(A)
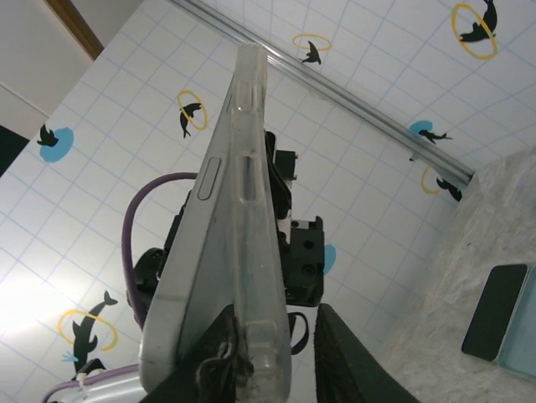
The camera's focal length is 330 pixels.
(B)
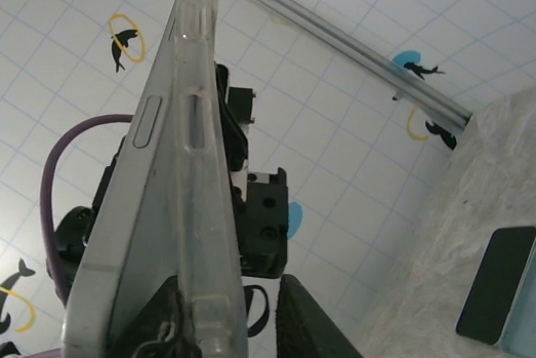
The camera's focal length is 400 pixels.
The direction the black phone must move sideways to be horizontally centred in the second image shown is left.
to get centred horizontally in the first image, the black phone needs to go left.
